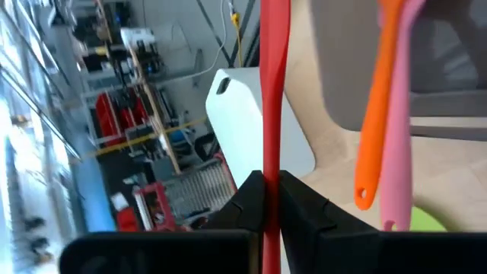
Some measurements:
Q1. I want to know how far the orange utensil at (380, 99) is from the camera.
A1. About 6.1 in.

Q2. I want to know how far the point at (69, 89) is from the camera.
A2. About 164.4 in.

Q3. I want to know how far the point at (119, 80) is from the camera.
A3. About 173.6 in.

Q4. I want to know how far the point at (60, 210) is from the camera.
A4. About 142.9 in.

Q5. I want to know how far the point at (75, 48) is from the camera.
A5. About 168.5 in.

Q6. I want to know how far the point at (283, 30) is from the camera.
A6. About 3.5 in.

